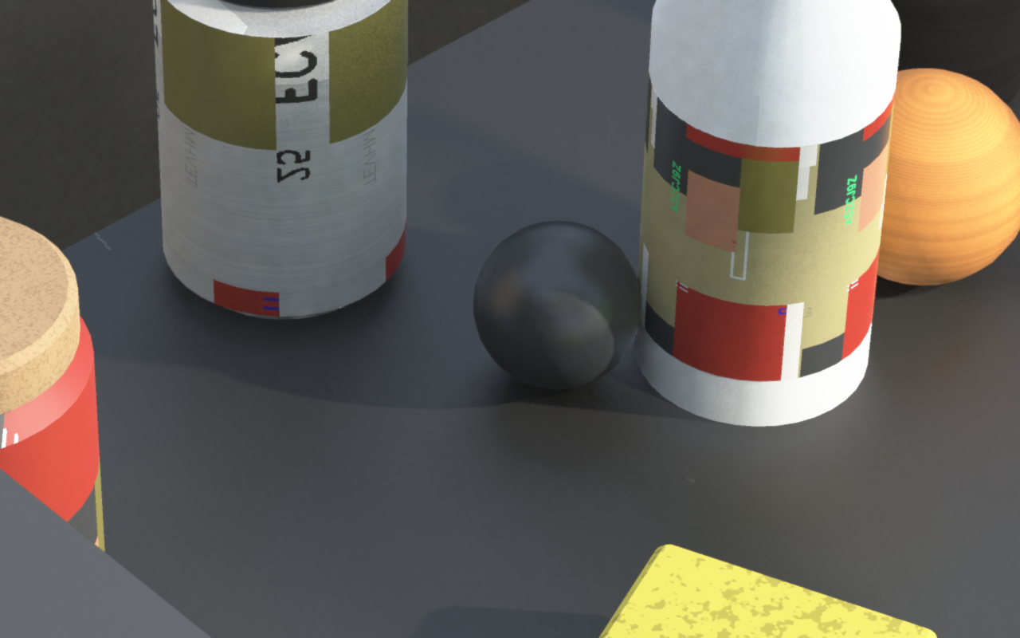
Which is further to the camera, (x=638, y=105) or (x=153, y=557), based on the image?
(x=638, y=105)

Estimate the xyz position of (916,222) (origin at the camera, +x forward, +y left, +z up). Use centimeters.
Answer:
(105.3, -10.4, 2.5)

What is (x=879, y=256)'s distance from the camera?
1064 millimetres

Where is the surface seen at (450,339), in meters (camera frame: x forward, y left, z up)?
(1.067, 0.015, -0.005)

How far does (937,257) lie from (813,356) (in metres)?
0.050

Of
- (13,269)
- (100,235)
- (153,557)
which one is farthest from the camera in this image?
(100,235)

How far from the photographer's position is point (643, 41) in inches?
46.06

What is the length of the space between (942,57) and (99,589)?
0.729 m

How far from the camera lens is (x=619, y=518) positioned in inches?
39.99

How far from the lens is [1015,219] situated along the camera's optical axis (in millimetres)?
1065

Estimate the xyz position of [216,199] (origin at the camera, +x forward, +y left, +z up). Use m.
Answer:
(1.044, 0.074, 0.030)

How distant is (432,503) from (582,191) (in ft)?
0.435

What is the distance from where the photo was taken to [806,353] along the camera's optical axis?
3.382ft

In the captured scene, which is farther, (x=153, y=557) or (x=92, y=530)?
(x=153, y=557)

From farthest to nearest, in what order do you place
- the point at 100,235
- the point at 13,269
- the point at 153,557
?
the point at 100,235 > the point at 153,557 > the point at 13,269

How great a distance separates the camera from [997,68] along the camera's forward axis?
1.133m

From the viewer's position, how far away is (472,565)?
100.2cm

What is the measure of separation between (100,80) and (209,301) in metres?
0.458

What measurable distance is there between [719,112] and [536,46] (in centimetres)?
18.9

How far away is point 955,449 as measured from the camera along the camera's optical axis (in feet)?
3.407

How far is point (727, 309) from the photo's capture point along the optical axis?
3.348 feet

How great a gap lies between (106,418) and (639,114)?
0.191m
